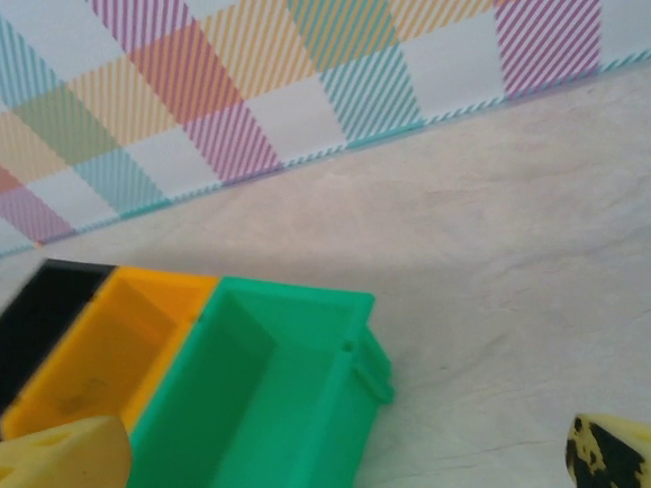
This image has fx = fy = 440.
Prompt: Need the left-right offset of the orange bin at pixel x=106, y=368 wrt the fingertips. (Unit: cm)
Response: 19.4 cm to the left.

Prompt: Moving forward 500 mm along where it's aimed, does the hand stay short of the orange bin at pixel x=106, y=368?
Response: No.

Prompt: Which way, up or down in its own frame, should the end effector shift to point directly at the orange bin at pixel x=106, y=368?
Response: Down.

